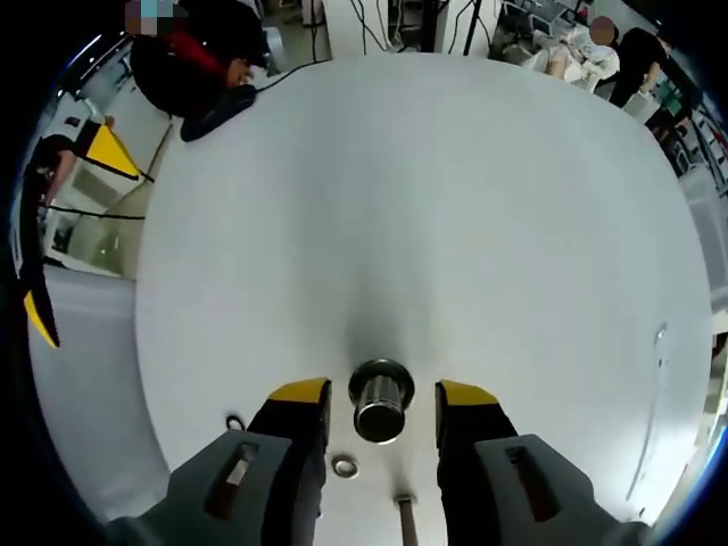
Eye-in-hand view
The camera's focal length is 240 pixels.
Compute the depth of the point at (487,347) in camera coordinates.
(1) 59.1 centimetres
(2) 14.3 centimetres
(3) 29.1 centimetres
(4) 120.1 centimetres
(2) 14.3 centimetres
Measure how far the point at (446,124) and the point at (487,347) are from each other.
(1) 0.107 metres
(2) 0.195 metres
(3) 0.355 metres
(2) 0.195 metres
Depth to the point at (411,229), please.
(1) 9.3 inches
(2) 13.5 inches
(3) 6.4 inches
(3) 6.4 inches
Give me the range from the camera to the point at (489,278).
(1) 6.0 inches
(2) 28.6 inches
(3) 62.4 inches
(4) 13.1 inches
(1) 6.0 inches
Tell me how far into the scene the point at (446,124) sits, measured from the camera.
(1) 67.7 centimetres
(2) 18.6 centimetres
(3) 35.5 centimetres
(2) 18.6 centimetres
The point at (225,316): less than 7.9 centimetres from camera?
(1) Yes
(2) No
(2) No
